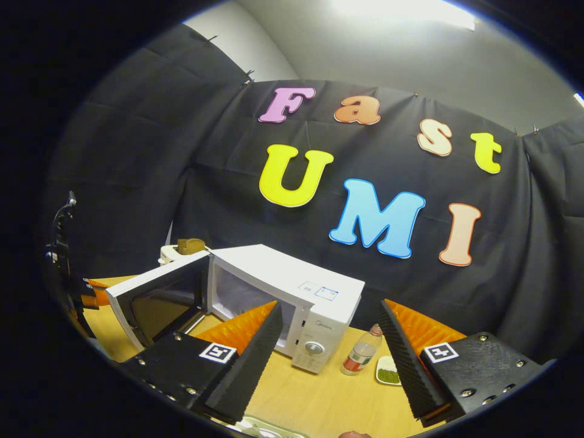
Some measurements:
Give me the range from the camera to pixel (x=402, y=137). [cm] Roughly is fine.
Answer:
roughly 70 cm
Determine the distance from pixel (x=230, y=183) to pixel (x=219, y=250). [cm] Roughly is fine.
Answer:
roughly 57 cm
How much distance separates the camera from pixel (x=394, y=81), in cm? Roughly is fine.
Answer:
roughly 89 cm
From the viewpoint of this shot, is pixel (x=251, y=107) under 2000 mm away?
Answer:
yes
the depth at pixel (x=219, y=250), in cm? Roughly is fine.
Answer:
roughly 53 cm
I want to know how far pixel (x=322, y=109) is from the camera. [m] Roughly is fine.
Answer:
roughly 0.85 m
